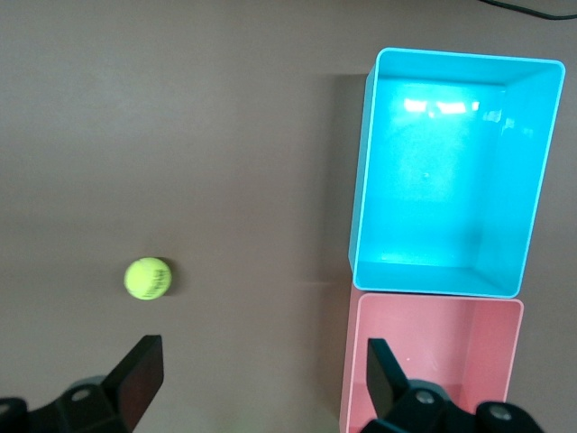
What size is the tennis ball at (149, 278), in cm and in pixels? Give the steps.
Actual size ≈ 6.9 cm
Opposite edges: (124, 278), (170, 278)
Apparent size = 170 - 124 = 46 px
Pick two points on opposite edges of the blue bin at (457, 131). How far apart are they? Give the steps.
Actual size ≈ 32.2 cm
Opposite edges: (443, 293), (467, 54)
Apparent size = sqrt((467 - 443)^2 + (293 - 54)^2) = 240 px
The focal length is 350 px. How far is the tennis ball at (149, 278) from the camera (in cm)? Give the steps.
Depth = focal length * actual size / apparent size = 350 * 6.9 / 46 = 52.5 cm
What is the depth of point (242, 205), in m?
0.568
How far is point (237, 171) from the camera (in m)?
0.557
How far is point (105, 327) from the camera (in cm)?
61.0
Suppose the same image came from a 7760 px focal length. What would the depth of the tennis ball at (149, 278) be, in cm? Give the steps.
Depth = focal length * actual size / apparent size = 7760 * 6.9 / 46 = 1164.0 cm
